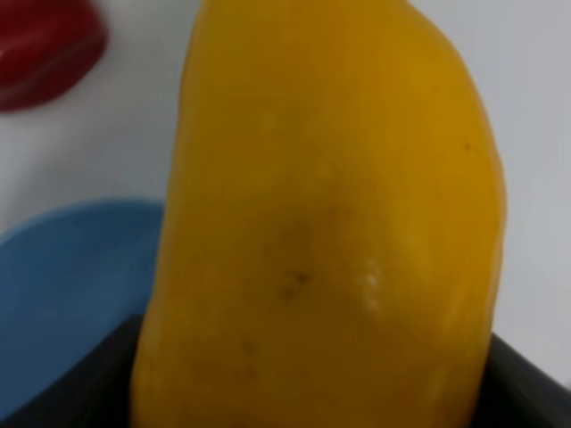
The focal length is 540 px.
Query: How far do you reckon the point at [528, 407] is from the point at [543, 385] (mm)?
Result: approx 5mm
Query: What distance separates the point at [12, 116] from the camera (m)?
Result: 0.327m from the camera.
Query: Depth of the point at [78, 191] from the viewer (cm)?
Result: Roughly 31.9cm.
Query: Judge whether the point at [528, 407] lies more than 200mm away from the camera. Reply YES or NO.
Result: NO
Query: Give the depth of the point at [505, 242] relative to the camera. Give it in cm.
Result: The point at [505, 242] sits about 28.1cm away.
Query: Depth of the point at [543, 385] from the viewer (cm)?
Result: The point at [543, 385] sits about 9.5cm away.
